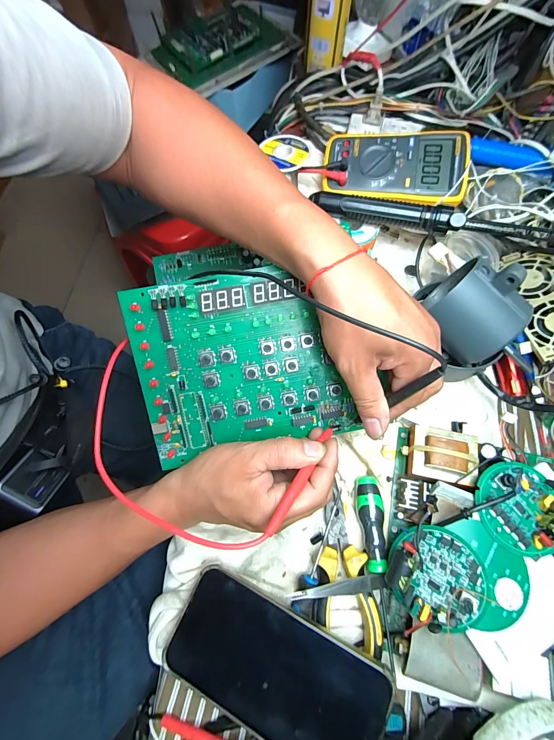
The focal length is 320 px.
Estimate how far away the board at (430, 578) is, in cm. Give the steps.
Edge pixels: (435, 525), (435, 630)
Real size: about 8.0 cm
Size in the image = 630 - 525 = 105 px
Distance from the camera = focal length * real size / size in the image = 320 * 8.0 / 105 = 24.4 cm
